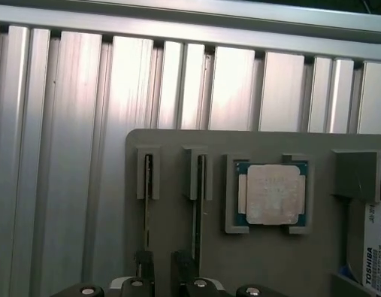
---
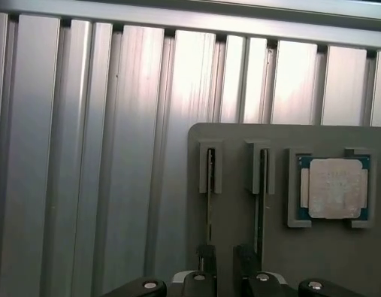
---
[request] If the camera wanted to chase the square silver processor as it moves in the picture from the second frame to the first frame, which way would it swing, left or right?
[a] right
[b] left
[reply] [b] left
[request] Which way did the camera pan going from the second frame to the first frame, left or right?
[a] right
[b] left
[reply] [a] right
